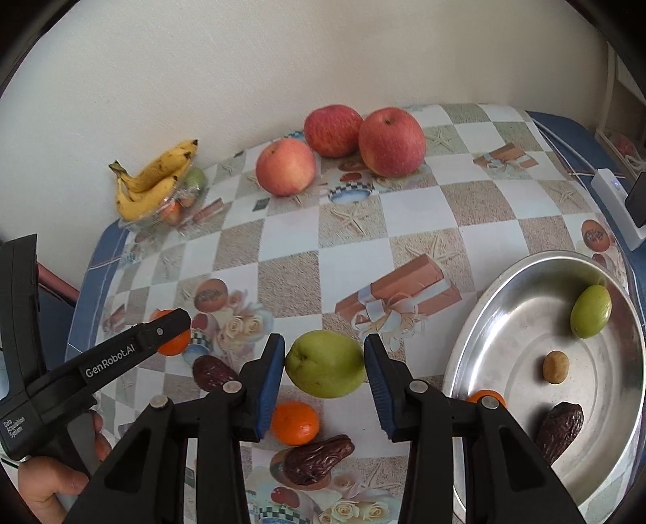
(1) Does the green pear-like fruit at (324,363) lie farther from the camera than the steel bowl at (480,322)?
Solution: no
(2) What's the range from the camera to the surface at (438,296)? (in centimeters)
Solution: The depth is 18.1 centimeters.
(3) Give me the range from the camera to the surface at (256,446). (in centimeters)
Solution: The depth is 17.2 centimeters.
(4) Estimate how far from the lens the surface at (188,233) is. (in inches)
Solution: 12.8 inches.
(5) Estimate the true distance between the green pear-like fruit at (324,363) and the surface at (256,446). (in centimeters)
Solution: Just about 13.7 centimeters.
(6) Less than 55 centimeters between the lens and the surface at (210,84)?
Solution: yes
